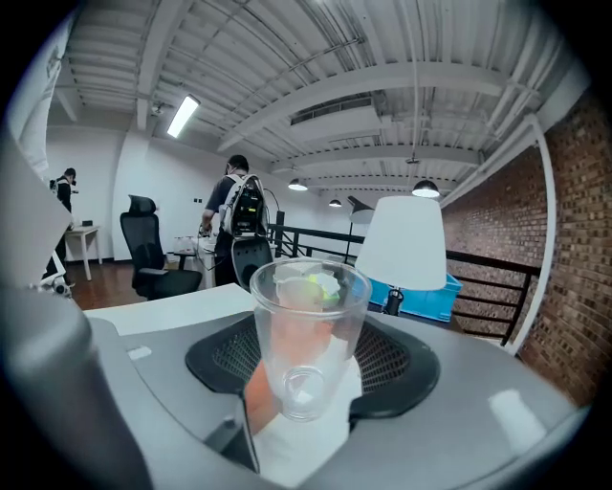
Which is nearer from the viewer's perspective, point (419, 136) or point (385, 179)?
point (419, 136)

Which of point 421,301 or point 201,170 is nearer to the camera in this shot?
point 421,301

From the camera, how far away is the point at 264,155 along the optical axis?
3725 millimetres

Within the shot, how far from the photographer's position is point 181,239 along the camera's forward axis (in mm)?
2533

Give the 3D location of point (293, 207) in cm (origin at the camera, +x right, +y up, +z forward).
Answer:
(-51.5, 127.0, 501.4)

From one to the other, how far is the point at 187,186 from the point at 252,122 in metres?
2.022

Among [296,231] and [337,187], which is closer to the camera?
[296,231]

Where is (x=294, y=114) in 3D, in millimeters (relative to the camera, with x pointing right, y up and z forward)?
(-234, 2216, 1999)

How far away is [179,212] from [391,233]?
151.58 inches

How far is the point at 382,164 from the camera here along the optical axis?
341.9cm

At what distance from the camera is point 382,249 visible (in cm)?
26.7

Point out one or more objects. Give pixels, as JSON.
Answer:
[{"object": "clear plastic cup", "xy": [308, 325]}]

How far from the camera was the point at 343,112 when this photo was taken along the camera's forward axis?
154.6 centimetres

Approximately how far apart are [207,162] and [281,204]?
2568 millimetres

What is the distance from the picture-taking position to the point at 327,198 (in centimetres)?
523.7

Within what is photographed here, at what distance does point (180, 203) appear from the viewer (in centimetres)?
253.9

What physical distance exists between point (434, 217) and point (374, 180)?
193.81 inches

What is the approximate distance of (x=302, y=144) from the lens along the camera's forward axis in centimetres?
307.2
